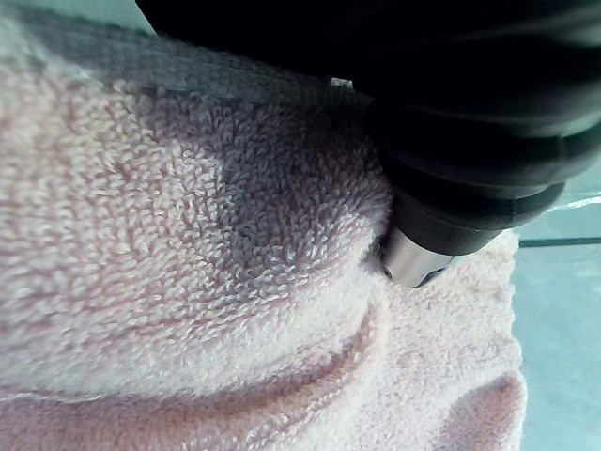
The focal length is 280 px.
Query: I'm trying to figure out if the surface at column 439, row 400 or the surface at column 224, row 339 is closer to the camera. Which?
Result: That's the surface at column 224, row 339.
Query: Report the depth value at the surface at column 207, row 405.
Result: About 0.075 meters from the camera.
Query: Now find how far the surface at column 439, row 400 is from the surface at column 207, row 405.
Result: About 0.096 meters.
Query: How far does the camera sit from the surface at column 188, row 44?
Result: It's roughly 0.064 meters from the lens.
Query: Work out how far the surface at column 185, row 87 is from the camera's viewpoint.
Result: Depth: 0.064 meters.
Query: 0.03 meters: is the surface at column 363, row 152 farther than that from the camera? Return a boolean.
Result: true
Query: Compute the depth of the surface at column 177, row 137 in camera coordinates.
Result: It's 0.063 meters away.
